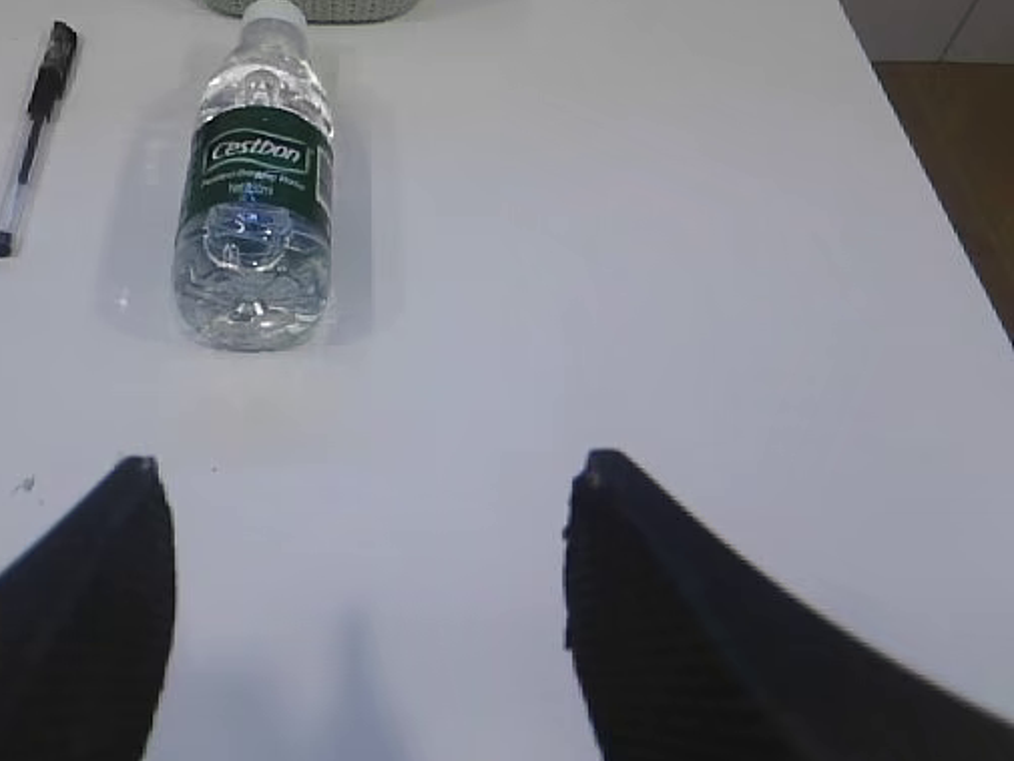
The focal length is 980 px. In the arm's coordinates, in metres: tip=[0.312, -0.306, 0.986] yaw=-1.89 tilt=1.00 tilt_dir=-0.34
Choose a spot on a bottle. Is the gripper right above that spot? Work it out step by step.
Bottle: at (262, 183)
Where the gripper would land: (332, 744)
Gap right in the picture: about -0.029 m
Gap up in the picture: about 0.186 m
Picture right, in the arm's axes = (cos(yaw), sin(yaw)) = (cos(-1.89), sin(-1.89)) = (-0.314, -0.949)
Picture up, in the arm's axes = (-sin(yaw), cos(yaw)) = (0.949, -0.314)
Move = gap right * picture right + gap up * picture up = -0.029 * (-0.314, -0.949) + 0.186 * (0.949, -0.314) = (0.186, -0.031) m
Target = tip + move = (0.312, -0.306) + (0.186, -0.031) = (0.498, -0.337) m
Length of the move = sqrt(0.186^2 + (-0.031)^2) = 0.189 m
Lined up (within 0.02 m)? 0.189 >= 0.02, so no
